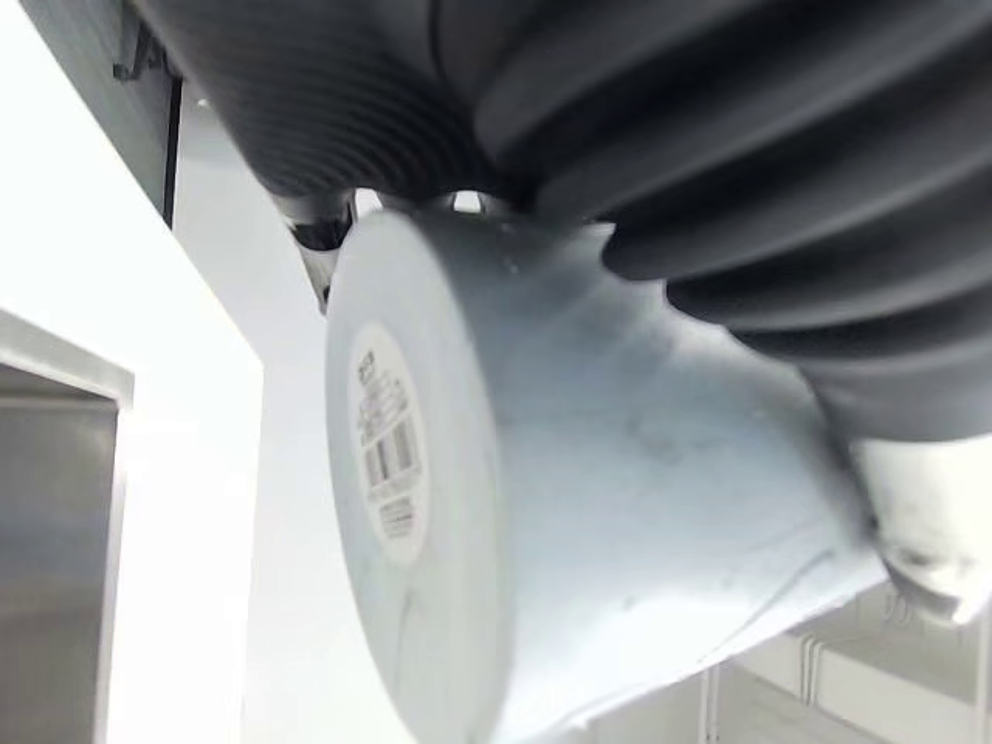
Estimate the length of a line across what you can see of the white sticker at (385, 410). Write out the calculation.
Real size ≈ 4.3 cm
Endpoints: (372, 324), (408, 564)
Size in pixels = √((408 − 372)² + (564 − 324)²) = 243 px
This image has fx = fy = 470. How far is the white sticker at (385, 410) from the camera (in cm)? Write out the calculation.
Depth = focal length × real size / size in pixels = 470 × 4.3 / 243 = 8.3 cm
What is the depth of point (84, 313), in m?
0.33
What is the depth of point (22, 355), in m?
0.26
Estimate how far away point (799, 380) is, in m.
0.07
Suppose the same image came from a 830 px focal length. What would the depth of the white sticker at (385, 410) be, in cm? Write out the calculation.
Depth = focal length × real size / size in pixels = 830 × 4.3 / 243 = 14.7 cm
